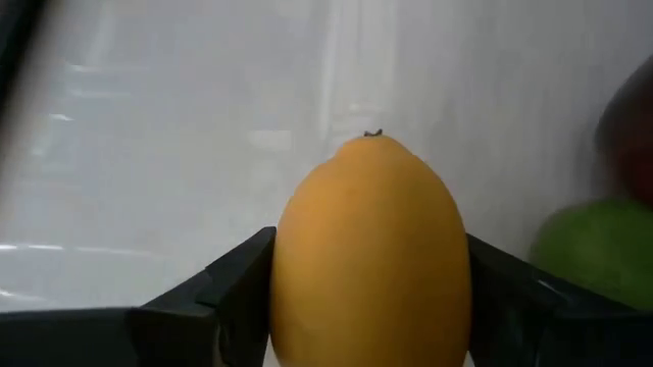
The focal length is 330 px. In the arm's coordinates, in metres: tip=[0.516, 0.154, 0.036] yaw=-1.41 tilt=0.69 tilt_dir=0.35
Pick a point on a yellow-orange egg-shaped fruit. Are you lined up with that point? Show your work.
Yellow-orange egg-shaped fruit: pixel (369, 254)
Spot straight below the gripper: (360, 244)
Error right in the picture ≈ 0.005 m
Error up in the picture ≈ -0.008 m
Picture right, in the arm's axes = (cos(yaw), sin(yaw)) = (cos(-1.41), sin(-1.41)) = (0.160, -0.987)
Picture up, in the arm's axes = (-sin(yaw), cos(yaw)) = (0.987, 0.160)
Move = error right × picture right + error up × picture up = 0.005 × (0.160, -0.987) + (-0.008) × (0.987, 0.160) = (-0.007, -0.006) m
Target = tip + move = (0.516, 0.154) + (-0.007, -0.006) = (0.509, 0.148) m
Length of the move = √((-0.007)² + (-0.006)²) = 0.009 m
Lined up (within 0.02 m)? 0.009 < 0.02, so yes
